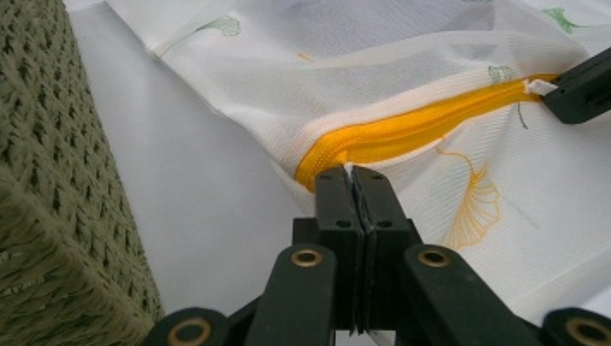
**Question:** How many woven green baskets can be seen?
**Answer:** There is one woven green basket.

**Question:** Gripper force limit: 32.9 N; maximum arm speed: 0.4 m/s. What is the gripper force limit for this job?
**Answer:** The gripper force limit is 32.9 N.

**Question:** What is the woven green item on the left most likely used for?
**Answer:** Holding or storing things

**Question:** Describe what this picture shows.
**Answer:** Black grippers hold a white mesh bag with a yellow zipper and leaf-like prints on a white surface, beside a woven green basket.

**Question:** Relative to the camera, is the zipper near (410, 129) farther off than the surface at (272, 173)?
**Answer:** No

